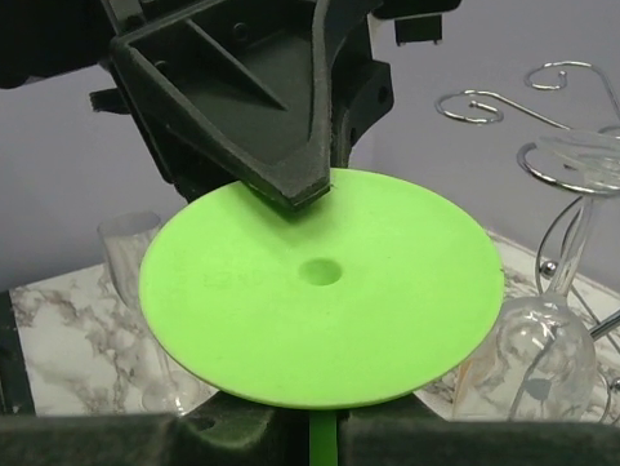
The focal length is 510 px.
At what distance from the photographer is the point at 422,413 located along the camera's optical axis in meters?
0.075

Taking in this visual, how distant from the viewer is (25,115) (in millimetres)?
730

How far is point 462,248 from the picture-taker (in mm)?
104

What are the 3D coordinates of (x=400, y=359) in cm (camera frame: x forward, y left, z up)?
(8.1, -1.5, -2.1)

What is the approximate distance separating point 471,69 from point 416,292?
0.823 metres

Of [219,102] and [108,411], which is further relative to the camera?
[108,411]

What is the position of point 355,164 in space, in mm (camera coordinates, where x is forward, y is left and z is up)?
(1091, -98, 146)

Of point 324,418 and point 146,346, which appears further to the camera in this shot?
point 146,346

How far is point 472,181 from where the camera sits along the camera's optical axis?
2.923 ft

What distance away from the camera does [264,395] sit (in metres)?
0.077

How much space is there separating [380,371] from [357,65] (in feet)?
0.483

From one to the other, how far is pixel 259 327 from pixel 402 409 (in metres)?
0.029

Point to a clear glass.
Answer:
(545,347)

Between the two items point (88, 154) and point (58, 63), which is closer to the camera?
point (58, 63)

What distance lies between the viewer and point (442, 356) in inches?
3.20

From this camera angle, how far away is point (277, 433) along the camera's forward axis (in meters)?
0.074

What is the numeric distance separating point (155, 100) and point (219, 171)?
1.08 inches

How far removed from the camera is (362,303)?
0.305 feet
